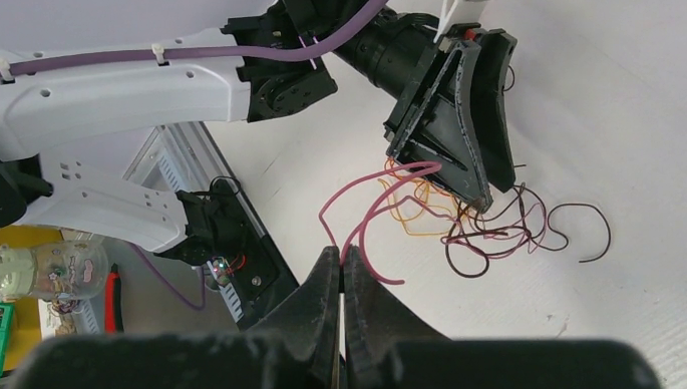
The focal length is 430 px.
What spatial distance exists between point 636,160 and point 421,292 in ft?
0.837

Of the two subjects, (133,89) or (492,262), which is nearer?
(133,89)

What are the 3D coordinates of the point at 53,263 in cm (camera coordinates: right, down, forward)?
(-53.9, 12.8, 80.1)

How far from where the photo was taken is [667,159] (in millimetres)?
389

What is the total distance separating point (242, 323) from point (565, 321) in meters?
0.441

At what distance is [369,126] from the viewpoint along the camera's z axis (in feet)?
1.860

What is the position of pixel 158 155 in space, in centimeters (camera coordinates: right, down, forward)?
(-34.8, -7.3, 81.7)

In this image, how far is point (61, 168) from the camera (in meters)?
0.391

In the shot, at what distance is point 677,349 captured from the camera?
1.209 feet

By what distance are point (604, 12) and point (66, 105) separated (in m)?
0.483

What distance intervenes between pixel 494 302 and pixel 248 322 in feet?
1.191

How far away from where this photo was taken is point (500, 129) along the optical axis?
356mm

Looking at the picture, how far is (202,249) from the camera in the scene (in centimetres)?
60.8

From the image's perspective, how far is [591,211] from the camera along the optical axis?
0.417 metres

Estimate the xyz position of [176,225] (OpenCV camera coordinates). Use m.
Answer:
(-0.211, 0.039, 0.544)

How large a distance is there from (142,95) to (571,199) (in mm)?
395

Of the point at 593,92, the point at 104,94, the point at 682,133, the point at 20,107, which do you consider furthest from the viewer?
the point at 593,92

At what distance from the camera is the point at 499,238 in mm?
461

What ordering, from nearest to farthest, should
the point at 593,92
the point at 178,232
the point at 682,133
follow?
the point at 682,133 < the point at 593,92 < the point at 178,232

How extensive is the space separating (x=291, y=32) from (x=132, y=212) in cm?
27.1

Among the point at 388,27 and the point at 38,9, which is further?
the point at 38,9

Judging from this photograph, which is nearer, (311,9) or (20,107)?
(20,107)

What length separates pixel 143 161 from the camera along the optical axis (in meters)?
0.840
